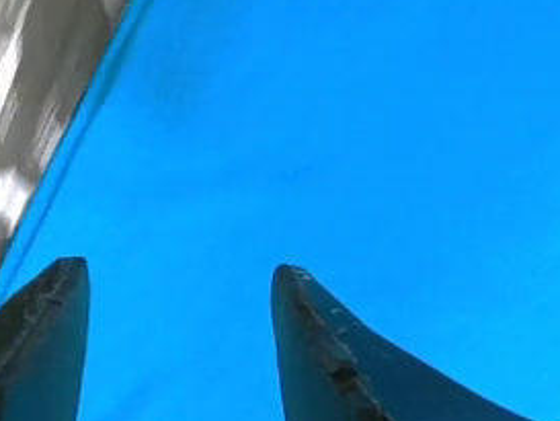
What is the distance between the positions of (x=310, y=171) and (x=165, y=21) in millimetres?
64

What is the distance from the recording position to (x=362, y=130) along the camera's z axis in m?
0.243

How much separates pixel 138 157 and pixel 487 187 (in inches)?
4.29

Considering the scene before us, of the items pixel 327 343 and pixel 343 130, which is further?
pixel 343 130

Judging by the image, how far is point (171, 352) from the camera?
266 mm

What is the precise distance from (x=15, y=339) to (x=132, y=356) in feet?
0.552

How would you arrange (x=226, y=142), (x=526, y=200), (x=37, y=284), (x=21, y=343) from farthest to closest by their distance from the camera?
(x=526, y=200) > (x=226, y=142) > (x=37, y=284) > (x=21, y=343)

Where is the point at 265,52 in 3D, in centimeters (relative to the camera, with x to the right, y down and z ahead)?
(-0.4, -4.5, 22.8)

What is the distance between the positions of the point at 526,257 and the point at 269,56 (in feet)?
0.363

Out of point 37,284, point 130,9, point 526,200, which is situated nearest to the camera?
point 37,284

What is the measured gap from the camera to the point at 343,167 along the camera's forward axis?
247mm

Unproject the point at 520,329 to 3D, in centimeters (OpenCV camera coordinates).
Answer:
(8.1, 4.0, 28.5)

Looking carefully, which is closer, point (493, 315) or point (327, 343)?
point (327, 343)

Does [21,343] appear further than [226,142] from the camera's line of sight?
No

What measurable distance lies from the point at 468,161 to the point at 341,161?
4.0 centimetres

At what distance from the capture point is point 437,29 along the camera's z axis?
233 millimetres

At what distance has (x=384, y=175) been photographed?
0.822 ft

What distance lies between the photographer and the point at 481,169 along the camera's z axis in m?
0.255

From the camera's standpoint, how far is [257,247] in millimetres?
255

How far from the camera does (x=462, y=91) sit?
0.242 metres

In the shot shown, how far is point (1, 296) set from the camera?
0.811ft

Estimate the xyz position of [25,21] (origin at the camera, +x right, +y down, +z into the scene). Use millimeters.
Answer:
(-70, -52, 213)

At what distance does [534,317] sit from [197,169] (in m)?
0.128
